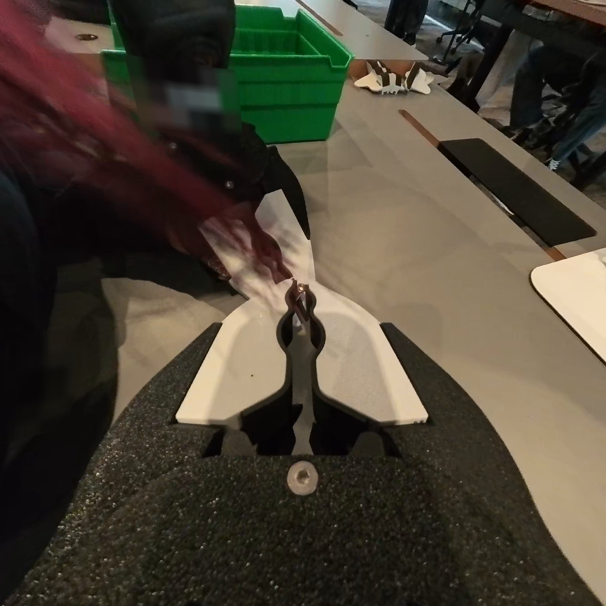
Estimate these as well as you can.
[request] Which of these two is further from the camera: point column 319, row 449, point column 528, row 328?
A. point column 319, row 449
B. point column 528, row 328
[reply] B. point column 528, row 328
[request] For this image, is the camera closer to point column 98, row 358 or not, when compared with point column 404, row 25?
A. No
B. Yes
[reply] B. Yes
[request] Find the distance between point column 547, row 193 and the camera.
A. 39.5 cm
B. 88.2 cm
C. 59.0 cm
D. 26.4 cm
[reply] A. 39.5 cm
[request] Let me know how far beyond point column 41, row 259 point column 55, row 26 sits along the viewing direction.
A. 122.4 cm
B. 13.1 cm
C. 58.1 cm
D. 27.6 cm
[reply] D. 27.6 cm
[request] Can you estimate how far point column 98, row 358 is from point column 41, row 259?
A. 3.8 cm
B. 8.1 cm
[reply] B. 8.1 cm
